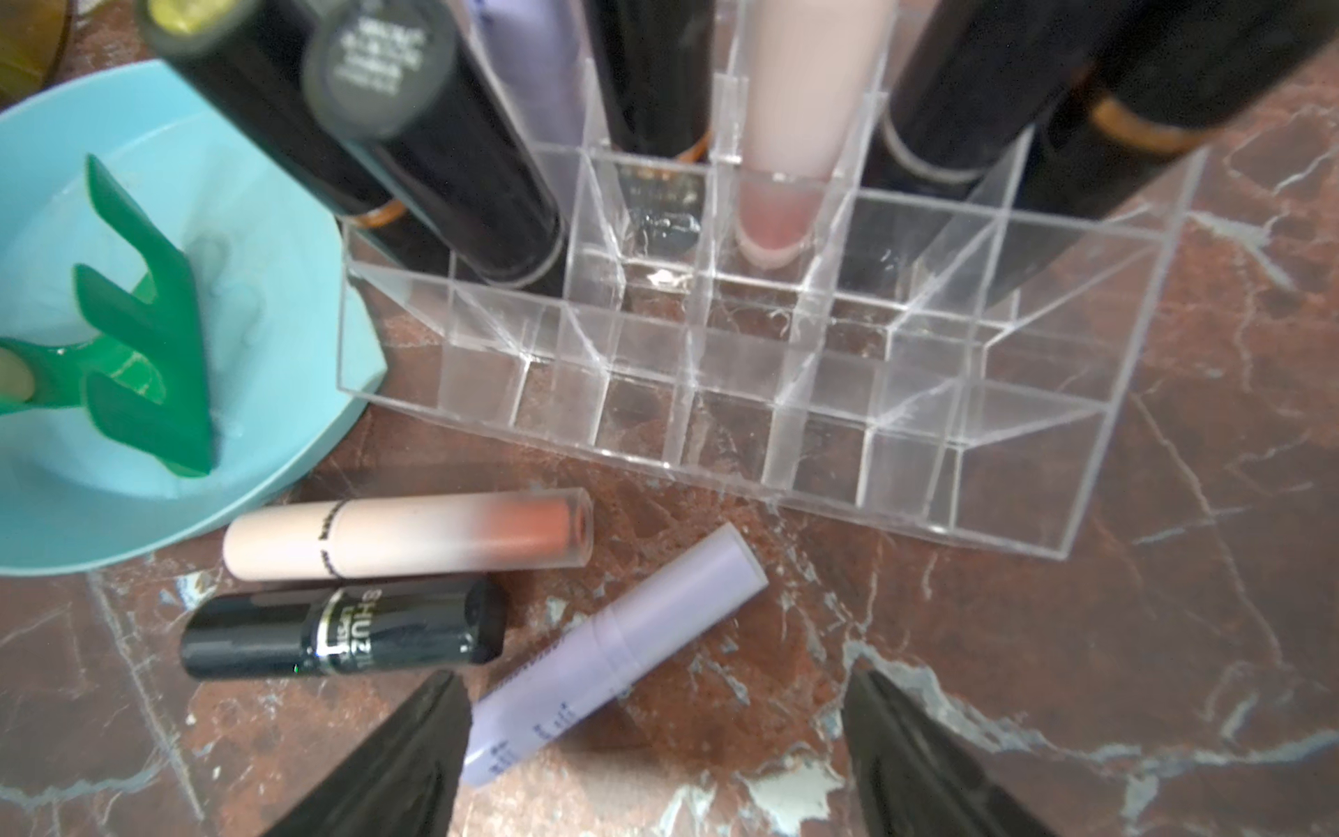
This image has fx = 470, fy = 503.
How long is the black lipstick near column 340, row 633 at its longest point? Measured along its longest side, the black lipstick near column 340, row 633 is about 7.8 centimetres.
what is distance of the marble table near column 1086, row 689 to the camera The marble table appears at a camera distance of 11.1 centimetres.
Which is at a greater distance from the camera, the blue scoop or the lilac lipstick near column 616, row 646? Seen from the camera, of the blue scoop and the lilac lipstick near column 616, row 646 the further one is the blue scoop.
